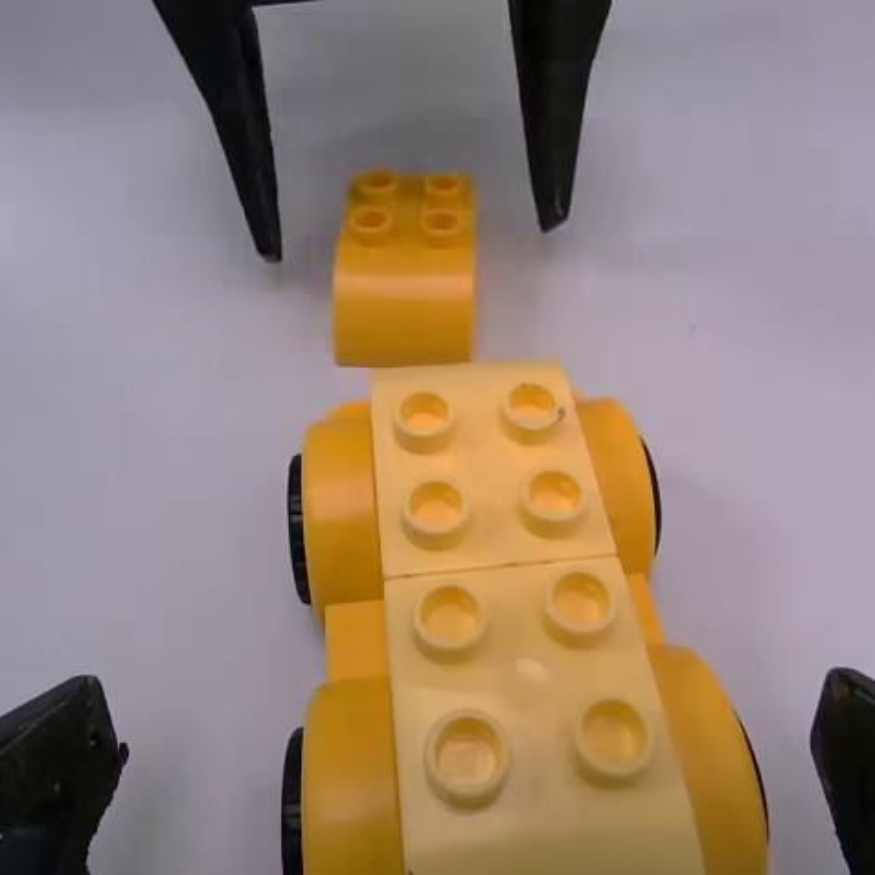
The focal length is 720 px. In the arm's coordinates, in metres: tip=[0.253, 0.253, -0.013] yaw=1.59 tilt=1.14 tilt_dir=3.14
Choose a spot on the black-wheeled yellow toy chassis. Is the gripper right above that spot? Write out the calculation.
Black-wheeled yellow toy chassis: at (344, 793)
Spot straight below the gripper: (465, 714)
Error right in the image ≈ -0.014 m
Error up in the image ≈ -0.012 m
Image right, in the arm's axes = (cos(yaw), sin(yaw)) = (cos(1.59), sin(1.59)) = (-0.019, 1.000)
Image up, in the arm's axes = (-sin(yaw), cos(yaw)) = (-1.000, -0.019)
Move = error right × image right + error up × image up = -0.014 × (-0.019, 1.000) + (-0.012) × (-1.000, -0.019) = (0.012, -0.014) m
Goal = tip + move = (0.253, 0.253) + (0.012, -0.014) = (0.265, 0.239) m
Distance to move = √(0.012² + (-0.014)²) = 0.018 m
Lined up (within 0.02 m)? 0.018 < 0.02, so yes
